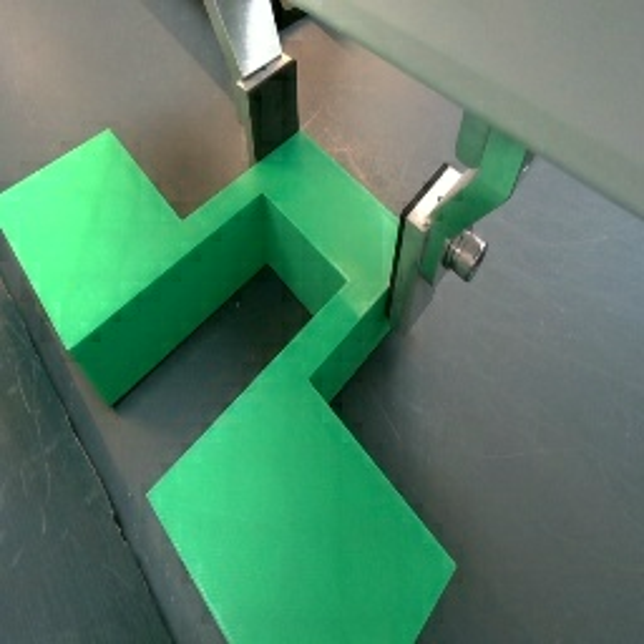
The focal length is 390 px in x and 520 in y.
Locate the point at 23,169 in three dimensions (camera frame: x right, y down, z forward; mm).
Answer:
(-135, -53, 180)

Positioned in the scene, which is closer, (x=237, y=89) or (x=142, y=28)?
(x=237, y=89)

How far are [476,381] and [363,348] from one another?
0.152 ft

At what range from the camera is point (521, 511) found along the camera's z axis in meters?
0.128

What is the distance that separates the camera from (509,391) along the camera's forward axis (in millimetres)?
145

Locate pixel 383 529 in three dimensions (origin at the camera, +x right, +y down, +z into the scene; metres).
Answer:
(0.017, 0.038, 0.095)

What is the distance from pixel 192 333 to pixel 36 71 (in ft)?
0.519

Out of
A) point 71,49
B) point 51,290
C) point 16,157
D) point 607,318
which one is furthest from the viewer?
point 71,49

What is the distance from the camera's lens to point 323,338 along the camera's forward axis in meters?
0.118

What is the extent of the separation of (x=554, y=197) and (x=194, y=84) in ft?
0.616

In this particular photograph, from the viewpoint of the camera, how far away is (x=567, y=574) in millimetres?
121

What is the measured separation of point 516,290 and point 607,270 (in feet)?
0.145

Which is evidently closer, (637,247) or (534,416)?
(534,416)

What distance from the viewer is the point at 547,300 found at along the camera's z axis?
0.532 feet

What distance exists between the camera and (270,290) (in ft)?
0.521

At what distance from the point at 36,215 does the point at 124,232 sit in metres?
0.032

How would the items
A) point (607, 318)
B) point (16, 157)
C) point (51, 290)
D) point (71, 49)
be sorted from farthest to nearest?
point (71, 49)
point (16, 157)
point (607, 318)
point (51, 290)

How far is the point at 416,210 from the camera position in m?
0.106

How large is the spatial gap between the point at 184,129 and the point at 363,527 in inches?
6.58

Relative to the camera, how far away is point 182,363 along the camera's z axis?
0.145 meters

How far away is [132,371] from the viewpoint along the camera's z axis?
13.6cm

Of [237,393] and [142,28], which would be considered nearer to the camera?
[237,393]

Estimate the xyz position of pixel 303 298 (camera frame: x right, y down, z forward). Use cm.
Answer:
(-0.5, -0.7, 15.4)
